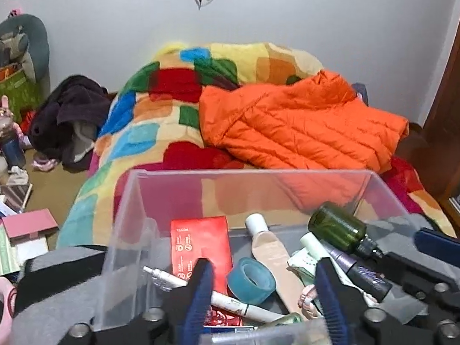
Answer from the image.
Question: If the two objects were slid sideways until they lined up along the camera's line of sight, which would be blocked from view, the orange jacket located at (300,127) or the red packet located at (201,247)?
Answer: The orange jacket

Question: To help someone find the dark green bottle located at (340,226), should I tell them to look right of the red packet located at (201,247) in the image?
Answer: Yes

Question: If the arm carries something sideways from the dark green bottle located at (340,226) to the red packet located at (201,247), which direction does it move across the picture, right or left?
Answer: Left

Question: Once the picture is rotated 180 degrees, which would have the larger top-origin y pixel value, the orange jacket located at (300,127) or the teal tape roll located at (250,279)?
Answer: The orange jacket

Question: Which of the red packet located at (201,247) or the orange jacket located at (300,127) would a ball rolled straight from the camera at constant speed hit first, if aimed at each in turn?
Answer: The red packet

